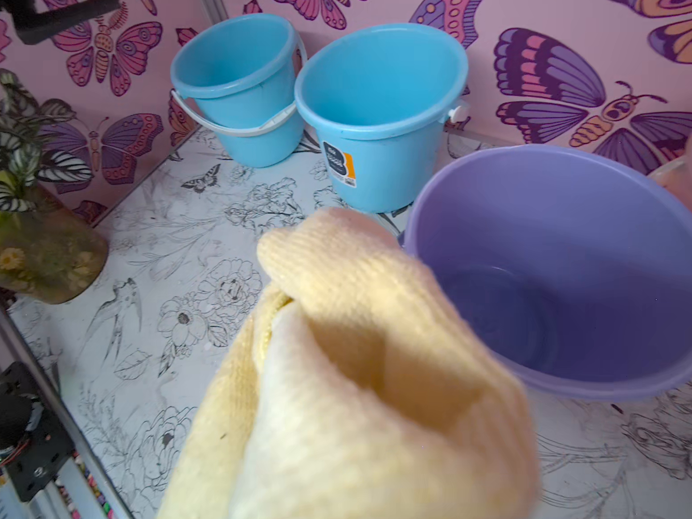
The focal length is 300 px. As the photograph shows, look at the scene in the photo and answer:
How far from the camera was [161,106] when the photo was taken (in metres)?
0.677

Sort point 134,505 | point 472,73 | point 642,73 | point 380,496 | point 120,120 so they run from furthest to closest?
point 120,120, point 472,73, point 642,73, point 134,505, point 380,496

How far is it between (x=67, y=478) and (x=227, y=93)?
0.532 metres

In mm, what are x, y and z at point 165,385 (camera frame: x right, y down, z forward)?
(-256, 166, 408)

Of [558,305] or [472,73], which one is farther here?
[472,73]

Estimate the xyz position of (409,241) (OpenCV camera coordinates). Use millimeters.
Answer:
(52, -15, 260)

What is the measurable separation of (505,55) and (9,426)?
2.733ft

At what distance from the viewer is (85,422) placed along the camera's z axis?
39.8cm

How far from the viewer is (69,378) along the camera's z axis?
0.431 m

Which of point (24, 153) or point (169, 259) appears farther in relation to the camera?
point (169, 259)

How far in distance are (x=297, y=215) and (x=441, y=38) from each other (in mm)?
315

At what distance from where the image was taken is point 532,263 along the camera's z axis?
14.54 inches

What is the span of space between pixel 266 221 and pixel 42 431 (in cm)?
42.5

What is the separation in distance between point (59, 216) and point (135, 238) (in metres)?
0.120

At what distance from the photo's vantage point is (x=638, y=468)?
0.321 meters

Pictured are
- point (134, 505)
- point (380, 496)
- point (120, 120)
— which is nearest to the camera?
point (380, 496)

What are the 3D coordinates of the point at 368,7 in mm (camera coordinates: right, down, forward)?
(37, -411, 520)

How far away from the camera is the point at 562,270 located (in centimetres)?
34.6

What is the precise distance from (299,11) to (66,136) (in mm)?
523

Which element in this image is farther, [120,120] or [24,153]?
[120,120]

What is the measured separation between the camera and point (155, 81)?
645mm

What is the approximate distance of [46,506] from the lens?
1.160 feet

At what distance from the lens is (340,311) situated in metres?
0.066
